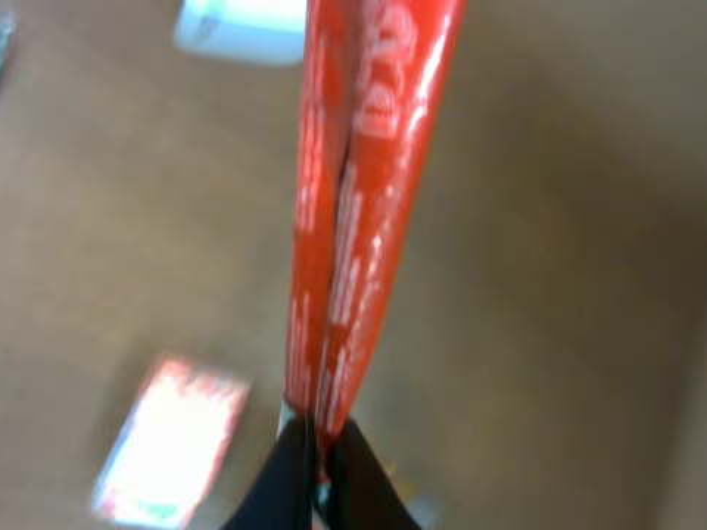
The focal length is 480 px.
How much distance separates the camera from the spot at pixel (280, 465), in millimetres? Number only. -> 70
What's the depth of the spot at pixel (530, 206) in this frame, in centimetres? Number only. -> 43.9
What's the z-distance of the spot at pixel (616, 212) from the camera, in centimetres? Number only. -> 50.6
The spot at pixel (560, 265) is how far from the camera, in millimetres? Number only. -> 464
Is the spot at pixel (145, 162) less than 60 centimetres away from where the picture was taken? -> yes
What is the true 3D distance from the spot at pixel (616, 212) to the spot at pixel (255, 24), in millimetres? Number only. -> 405
